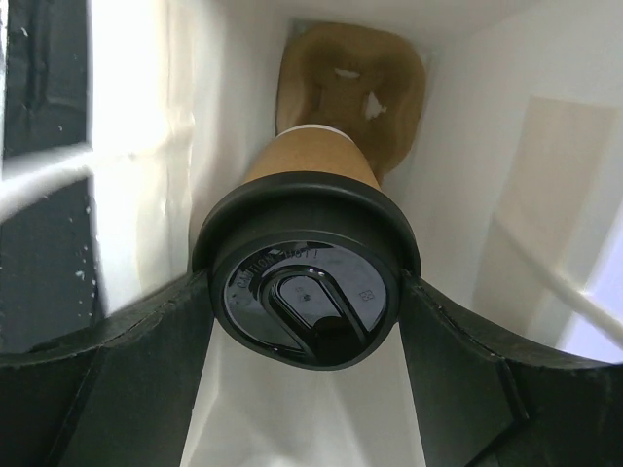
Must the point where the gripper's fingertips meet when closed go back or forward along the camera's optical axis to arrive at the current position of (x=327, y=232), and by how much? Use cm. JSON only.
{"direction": "back", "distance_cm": 3.0}

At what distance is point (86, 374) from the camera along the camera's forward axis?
68mm

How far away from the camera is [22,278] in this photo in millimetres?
274

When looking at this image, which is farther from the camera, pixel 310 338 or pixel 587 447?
pixel 310 338

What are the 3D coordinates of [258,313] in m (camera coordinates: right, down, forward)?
(-0.023, 0.031, 0.143)

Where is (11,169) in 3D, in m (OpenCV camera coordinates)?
(-0.203, -0.041, 0.250)

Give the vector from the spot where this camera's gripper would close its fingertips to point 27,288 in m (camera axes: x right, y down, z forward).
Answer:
(-0.209, 0.024, 0.129)

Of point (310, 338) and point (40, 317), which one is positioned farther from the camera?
point (40, 317)

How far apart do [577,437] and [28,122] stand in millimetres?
314

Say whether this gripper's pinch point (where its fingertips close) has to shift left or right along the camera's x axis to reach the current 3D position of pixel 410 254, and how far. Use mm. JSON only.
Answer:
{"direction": "right", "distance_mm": 38}

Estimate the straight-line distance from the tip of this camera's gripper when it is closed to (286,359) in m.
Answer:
0.03

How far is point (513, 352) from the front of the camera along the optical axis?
0.233ft

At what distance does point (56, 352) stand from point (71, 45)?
252 millimetres

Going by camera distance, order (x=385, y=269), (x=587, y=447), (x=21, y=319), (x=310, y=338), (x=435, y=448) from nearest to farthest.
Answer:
1. (x=587, y=447)
2. (x=435, y=448)
3. (x=385, y=269)
4. (x=310, y=338)
5. (x=21, y=319)

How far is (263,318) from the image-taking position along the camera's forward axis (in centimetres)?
14.4

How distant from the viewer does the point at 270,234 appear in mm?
121

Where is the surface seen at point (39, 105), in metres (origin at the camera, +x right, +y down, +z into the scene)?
(-0.182, -0.082, 0.247)

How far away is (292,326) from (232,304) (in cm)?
2.4

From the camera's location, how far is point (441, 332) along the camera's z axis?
9.4cm

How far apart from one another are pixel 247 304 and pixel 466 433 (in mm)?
86

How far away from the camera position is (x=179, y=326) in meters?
0.11

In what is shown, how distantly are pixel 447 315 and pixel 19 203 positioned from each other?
290 millimetres

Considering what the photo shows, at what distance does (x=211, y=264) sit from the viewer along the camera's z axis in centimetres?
14.0

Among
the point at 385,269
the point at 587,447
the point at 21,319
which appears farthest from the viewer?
the point at 21,319

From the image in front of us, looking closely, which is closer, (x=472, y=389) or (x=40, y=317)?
(x=472, y=389)

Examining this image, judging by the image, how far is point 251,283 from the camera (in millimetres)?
135

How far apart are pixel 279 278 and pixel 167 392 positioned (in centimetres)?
4.8
